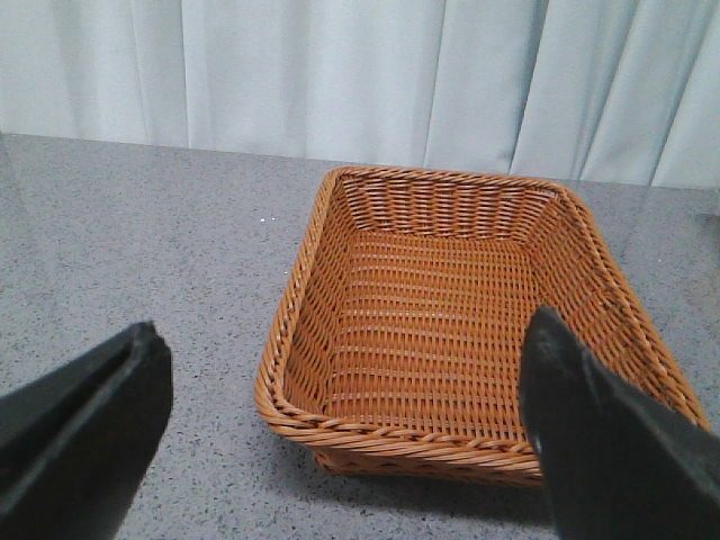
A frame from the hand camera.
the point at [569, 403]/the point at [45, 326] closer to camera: the point at [569, 403]
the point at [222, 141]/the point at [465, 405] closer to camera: the point at [465, 405]
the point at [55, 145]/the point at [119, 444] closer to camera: the point at [119, 444]
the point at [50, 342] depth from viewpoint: 40.9 cm
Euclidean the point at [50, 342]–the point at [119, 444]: 38.0 cm
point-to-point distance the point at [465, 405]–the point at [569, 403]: 29.2 cm
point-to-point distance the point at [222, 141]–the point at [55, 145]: 21.6 cm
